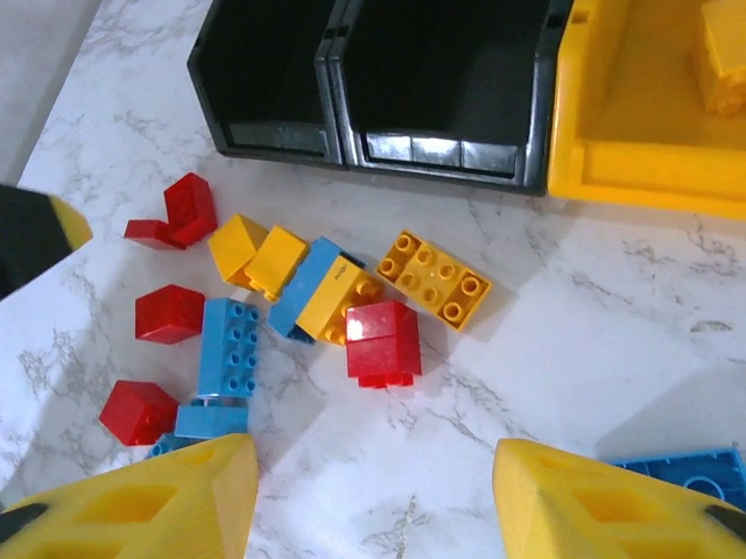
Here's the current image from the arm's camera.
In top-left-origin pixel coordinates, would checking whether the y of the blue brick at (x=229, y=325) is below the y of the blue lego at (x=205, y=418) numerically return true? yes
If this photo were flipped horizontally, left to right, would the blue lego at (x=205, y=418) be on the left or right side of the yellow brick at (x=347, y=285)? right
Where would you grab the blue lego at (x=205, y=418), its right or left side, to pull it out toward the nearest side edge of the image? left
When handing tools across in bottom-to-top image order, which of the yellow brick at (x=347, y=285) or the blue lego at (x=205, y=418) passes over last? the yellow brick
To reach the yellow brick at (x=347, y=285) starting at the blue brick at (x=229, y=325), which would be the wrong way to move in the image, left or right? left
